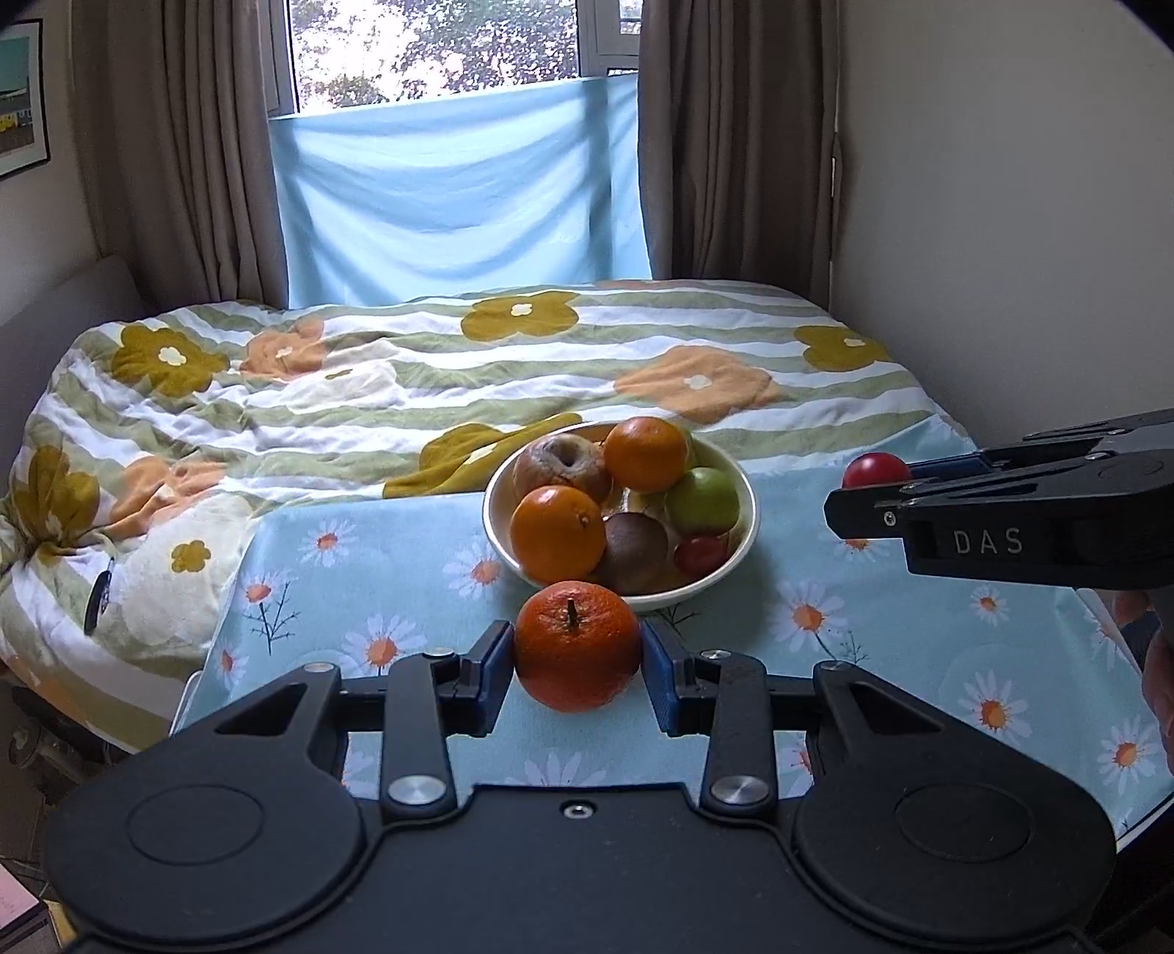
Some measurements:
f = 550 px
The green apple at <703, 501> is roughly 2.0 inches across.
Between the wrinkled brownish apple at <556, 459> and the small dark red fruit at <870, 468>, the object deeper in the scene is the wrinkled brownish apple.
